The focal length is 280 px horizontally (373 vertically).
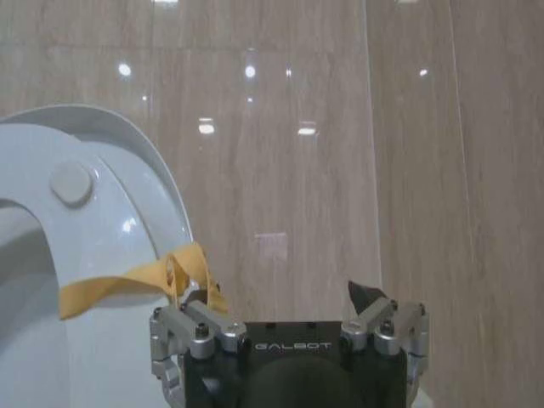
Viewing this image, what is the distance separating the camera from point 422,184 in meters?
0.492

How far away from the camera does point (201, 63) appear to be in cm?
62.9

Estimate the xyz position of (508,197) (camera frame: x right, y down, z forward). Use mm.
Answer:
(277, -9, 324)

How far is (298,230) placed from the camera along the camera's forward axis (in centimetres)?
57.5

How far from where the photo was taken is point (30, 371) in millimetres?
267

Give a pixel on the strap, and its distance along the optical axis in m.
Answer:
(119, 284), 0.195 m

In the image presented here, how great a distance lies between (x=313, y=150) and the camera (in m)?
0.608

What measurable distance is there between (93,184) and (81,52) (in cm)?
53.4

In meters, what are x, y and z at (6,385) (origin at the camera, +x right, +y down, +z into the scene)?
(-0.258, 0.128, 0.265)

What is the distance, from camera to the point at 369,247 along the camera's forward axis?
1.887ft

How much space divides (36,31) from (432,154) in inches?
33.21

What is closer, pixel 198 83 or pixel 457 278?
pixel 457 278

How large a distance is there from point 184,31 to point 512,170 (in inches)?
25.40

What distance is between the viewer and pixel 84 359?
185 millimetres

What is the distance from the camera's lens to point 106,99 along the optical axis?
60.0 cm

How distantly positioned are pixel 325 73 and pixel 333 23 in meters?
0.106

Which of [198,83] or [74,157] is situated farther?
[198,83]

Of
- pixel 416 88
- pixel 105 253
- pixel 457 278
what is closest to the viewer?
pixel 105 253
